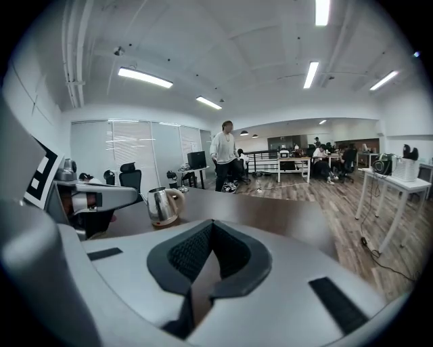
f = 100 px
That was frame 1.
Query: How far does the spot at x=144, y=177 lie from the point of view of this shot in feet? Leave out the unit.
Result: 8.5
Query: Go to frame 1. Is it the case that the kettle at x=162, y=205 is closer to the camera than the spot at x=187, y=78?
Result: yes
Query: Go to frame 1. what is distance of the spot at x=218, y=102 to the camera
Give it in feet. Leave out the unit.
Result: 14.2
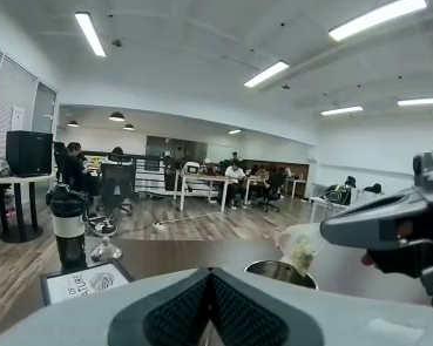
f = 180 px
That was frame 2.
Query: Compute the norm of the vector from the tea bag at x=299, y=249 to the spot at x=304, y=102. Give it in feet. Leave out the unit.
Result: 20.5
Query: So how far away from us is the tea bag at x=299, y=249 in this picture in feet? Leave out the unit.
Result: 0.6
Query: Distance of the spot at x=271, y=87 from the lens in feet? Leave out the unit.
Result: 15.0
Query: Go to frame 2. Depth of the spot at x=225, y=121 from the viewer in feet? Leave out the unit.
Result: 15.9
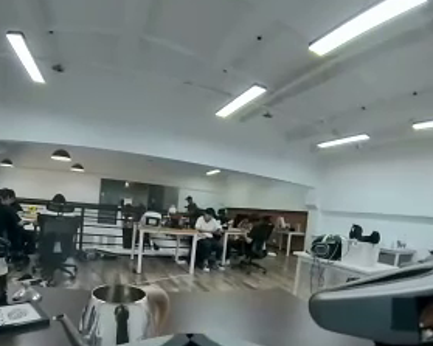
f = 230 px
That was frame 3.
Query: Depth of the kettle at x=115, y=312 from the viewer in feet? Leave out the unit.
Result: 1.0
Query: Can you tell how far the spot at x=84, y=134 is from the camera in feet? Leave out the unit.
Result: 13.9
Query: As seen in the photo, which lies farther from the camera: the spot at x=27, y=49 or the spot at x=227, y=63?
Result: spot at x=227, y=63
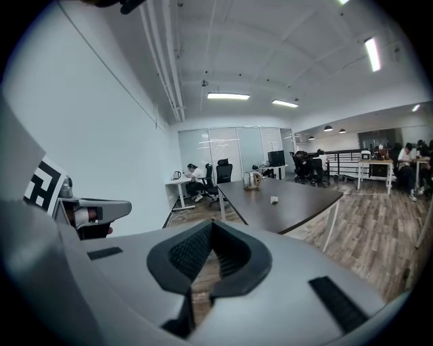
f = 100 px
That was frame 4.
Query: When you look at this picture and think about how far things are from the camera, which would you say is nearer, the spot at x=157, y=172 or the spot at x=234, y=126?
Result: spot at x=157, y=172
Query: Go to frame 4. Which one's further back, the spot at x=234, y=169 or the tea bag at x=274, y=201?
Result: spot at x=234, y=169
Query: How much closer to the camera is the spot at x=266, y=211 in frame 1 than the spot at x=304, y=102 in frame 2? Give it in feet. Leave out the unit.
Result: 15.7
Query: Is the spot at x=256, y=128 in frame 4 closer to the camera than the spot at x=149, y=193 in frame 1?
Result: no
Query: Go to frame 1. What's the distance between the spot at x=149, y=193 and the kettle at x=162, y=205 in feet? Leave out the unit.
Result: 0.3
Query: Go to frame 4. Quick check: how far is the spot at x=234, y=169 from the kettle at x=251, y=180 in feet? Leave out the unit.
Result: 9.1
